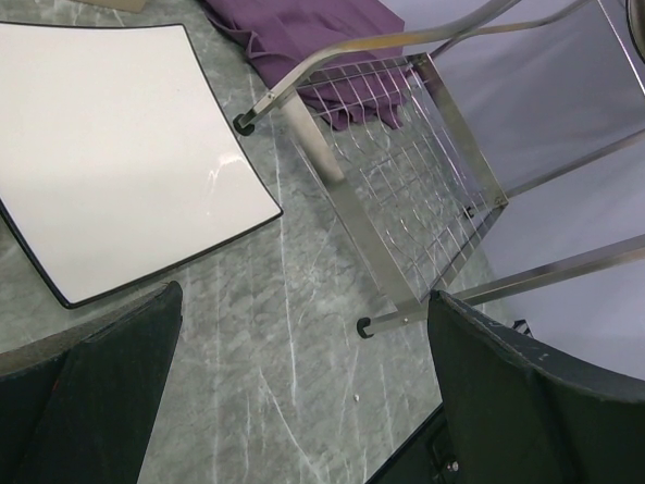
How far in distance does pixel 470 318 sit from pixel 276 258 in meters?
0.329

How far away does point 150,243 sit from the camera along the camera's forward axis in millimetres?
329

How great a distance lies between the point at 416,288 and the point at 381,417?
0.605 ft

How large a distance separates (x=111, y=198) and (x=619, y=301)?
73.2 centimetres

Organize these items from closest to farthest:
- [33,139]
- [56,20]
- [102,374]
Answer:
[102,374]
[33,139]
[56,20]

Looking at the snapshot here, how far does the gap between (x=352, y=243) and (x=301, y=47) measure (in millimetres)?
248

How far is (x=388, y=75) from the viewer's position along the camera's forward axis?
0.645m

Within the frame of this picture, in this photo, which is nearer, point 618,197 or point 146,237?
point 146,237

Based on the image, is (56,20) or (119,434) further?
(56,20)

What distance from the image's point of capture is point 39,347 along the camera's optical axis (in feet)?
0.298

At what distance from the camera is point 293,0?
53.7 centimetres

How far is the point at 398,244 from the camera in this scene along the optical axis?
0.582 meters

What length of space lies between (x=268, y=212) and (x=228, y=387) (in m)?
0.163

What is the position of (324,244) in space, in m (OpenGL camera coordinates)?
(0.003, -0.003, -0.484)

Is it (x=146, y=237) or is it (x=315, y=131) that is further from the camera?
(x=315, y=131)

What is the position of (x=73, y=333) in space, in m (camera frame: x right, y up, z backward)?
(-0.059, -0.022, -0.099)

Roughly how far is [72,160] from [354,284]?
308 mm

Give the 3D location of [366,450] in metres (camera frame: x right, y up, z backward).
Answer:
(0.044, -0.211, -0.425)

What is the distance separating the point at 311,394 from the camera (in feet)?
1.324

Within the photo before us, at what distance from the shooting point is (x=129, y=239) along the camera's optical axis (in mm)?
319

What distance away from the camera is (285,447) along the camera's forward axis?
0.366m

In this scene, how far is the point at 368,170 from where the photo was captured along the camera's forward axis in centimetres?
59.1

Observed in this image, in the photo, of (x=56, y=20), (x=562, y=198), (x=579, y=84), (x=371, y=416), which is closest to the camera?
(x=56, y=20)
